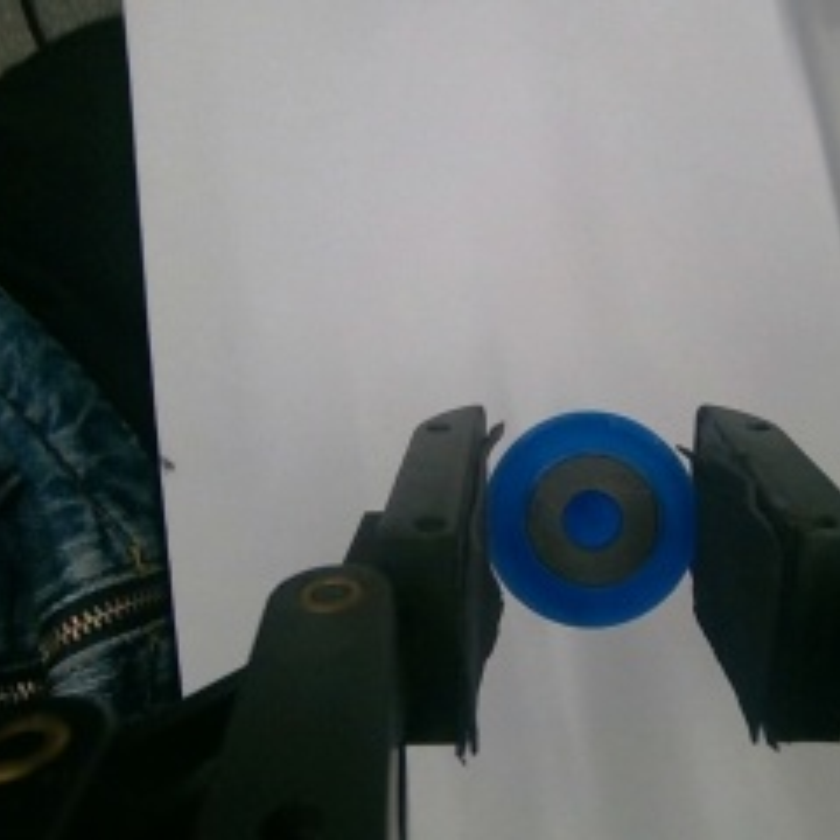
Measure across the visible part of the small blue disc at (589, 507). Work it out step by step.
Physical size ≈ 2.5 cm
Opposite edges: (589, 414), (589, 624)
Apparent size = 624 - 414 = 210 px
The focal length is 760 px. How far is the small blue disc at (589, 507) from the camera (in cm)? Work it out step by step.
Depth = focal length × physical size / apparent size = 760 × 2.5 / 210 = 9.0 cm
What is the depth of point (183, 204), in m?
0.17
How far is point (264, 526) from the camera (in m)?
0.16
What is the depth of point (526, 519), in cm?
8.9
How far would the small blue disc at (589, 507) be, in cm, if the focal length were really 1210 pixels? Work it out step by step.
Depth = focal length × physical size / apparent size = 1210 × 2.5 / 210 = 14.4 cm
